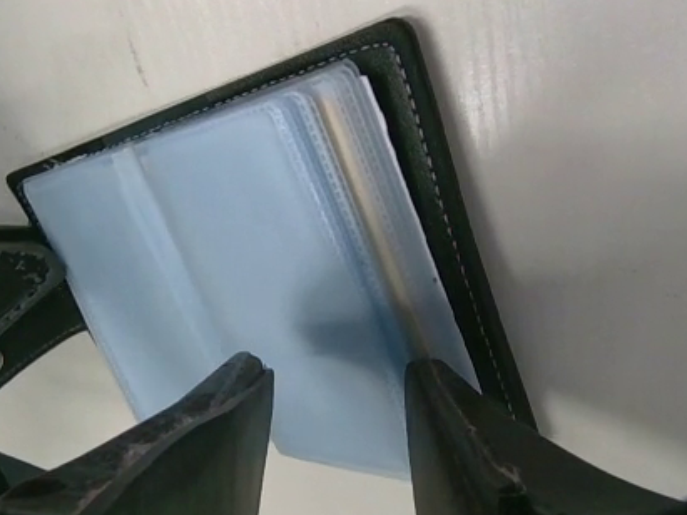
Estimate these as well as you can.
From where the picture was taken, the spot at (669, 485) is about 13.5 centimetres away.
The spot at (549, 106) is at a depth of 11.5 centimetres.
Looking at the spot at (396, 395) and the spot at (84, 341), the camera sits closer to the spot at (396, 395).
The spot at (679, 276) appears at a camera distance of 11.5 centimetres.
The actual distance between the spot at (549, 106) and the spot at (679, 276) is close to 3.9 centimetres.
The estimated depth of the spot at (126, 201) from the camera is 17.7 centimetres.
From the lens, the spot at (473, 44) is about 11.8 centimetres away.
